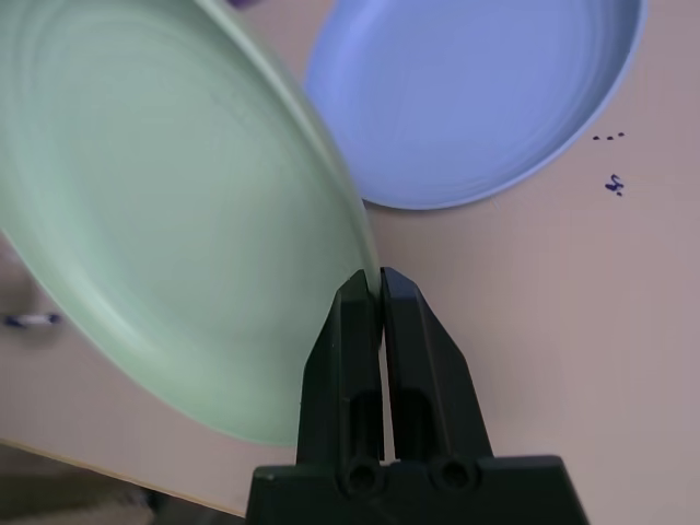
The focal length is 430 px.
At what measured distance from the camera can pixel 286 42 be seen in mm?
349

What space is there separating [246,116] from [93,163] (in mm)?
78

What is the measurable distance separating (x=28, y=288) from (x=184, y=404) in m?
0.395

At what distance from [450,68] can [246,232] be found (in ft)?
0.598

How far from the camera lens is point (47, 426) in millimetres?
408

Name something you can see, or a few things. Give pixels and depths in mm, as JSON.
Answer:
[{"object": "blue plate", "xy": [482, 86], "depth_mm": 249}]

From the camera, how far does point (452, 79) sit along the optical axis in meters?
0.260

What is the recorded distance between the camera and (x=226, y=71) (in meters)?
0.122

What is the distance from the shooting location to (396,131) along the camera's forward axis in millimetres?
274

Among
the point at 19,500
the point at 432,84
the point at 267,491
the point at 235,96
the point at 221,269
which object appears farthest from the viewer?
the point at 19,500

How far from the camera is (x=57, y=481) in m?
1.207

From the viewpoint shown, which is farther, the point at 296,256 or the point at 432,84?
the point at 432,84

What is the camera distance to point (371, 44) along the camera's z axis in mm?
293

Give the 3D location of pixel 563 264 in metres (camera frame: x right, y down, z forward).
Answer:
(0.109, 0.001, 0.213)

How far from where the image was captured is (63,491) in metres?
1.213

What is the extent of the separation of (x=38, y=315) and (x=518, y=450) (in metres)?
0.485

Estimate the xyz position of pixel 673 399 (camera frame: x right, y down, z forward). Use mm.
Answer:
(139, 58, 181)
